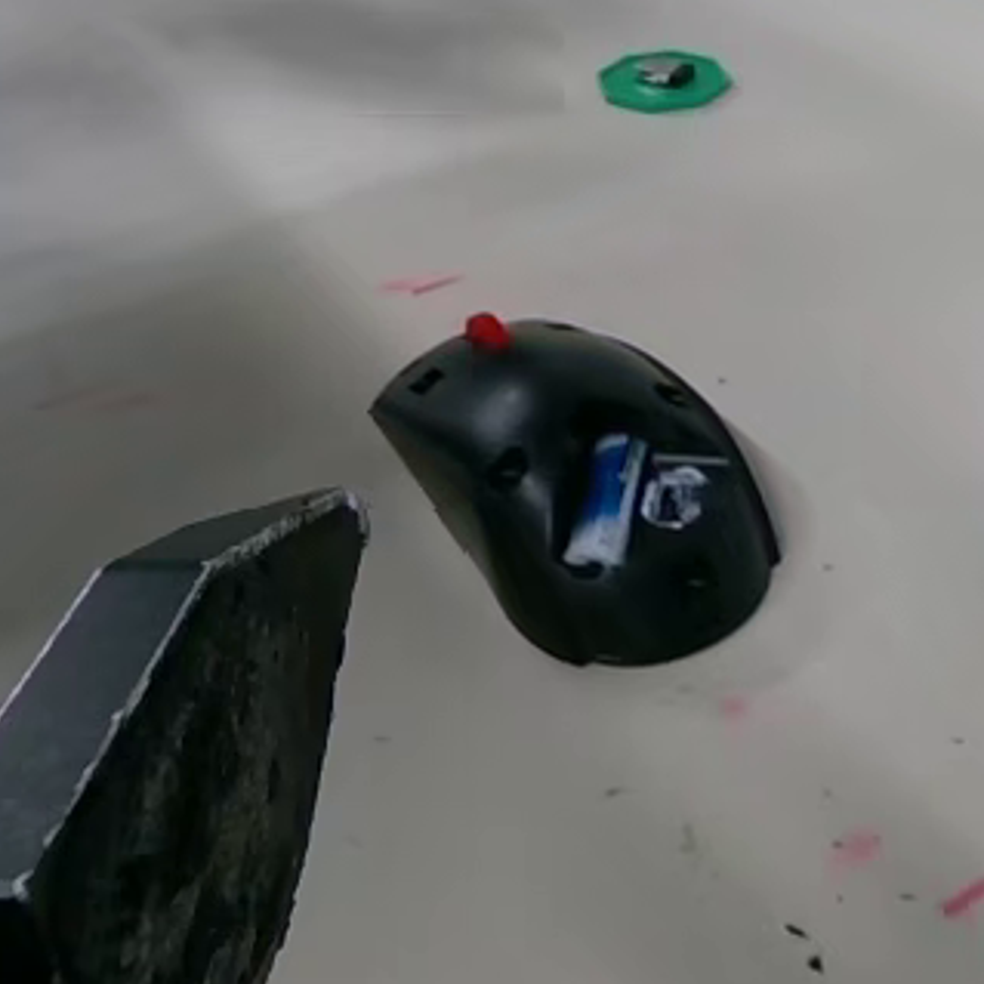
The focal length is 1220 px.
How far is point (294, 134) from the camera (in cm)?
43.5
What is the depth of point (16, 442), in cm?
30.4
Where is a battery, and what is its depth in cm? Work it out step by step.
Position in the image: (606, 501)
Opposite edges: (589, 573), (627, 436)
Apparent size = √((627 - 589)² + (573 - 436)²) = 142 px
Real size ≈ 2.9 cm
Depth = focal length × real size / apparent size = 1220 × 2.9 / 142 = 24.9 cm
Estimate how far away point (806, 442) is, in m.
0.29
